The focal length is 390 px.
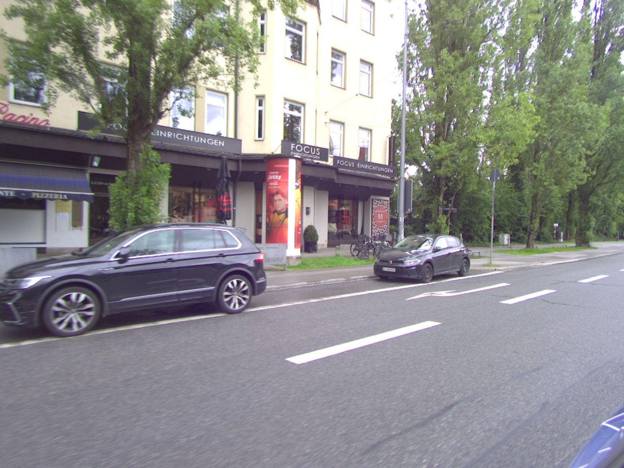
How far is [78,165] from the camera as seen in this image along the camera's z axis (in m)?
15.6

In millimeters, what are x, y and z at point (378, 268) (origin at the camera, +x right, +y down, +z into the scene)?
(2084, 1041, 12307)

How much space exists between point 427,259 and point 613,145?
106 feet

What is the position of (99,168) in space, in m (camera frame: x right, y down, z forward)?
(-8.93, -2.65, 16.17)

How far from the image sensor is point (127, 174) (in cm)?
1115

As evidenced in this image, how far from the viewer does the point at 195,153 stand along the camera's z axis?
17506 mm

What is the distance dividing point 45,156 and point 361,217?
1854 cm

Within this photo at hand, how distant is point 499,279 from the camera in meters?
12.3

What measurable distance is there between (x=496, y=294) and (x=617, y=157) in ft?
114

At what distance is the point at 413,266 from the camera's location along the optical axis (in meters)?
11.6

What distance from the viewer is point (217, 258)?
706 centimetres

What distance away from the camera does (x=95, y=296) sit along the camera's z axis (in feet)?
18.8

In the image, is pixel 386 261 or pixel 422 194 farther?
pixel 422 194

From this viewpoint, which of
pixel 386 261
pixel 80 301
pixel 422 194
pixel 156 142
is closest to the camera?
pixel 80 301

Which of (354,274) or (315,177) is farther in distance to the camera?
(315,177)

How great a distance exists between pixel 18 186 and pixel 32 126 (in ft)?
11.0

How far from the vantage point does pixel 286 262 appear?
14826 mm

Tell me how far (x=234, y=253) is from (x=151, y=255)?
5.16 ft

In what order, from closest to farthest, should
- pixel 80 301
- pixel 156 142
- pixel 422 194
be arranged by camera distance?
pixel 80 301 → pixel 156 142 → pixel 422 194

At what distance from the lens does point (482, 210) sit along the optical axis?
3469 centimetres

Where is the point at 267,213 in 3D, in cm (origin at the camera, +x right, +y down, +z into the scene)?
(-173, -77, 1520)

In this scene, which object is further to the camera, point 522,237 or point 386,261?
point 522,237

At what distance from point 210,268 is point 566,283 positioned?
1037cm
